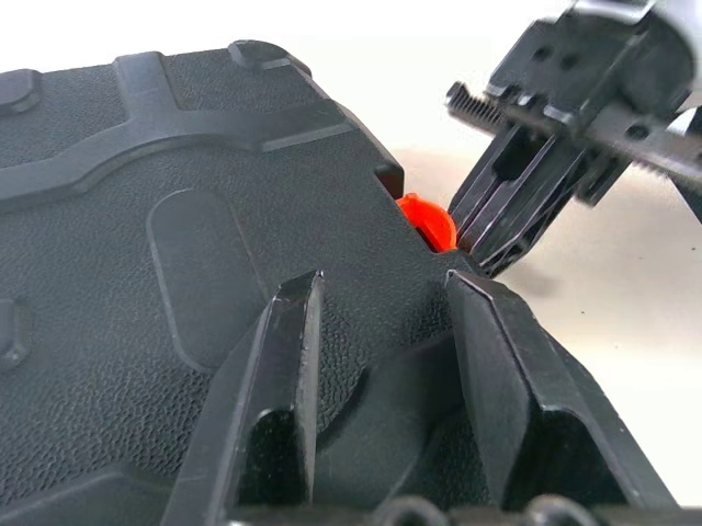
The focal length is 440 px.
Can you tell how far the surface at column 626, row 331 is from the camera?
16.0 centimetres

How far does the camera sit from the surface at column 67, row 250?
11.0 centimetres

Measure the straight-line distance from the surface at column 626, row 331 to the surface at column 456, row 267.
8.8 centimetres

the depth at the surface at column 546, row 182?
14.3 centimetres

